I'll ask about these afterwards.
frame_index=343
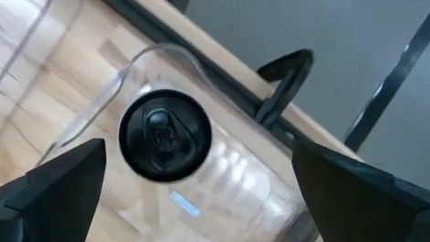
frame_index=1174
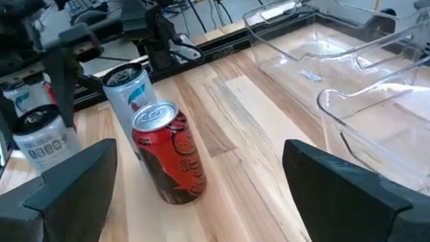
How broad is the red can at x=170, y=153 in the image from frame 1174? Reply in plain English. That'd be about 5.9 centimeters.
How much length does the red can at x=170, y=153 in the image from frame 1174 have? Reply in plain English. Somewhere around 12.6 centimeters.
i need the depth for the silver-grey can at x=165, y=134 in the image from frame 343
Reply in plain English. Depth: 17.3 centimeters.
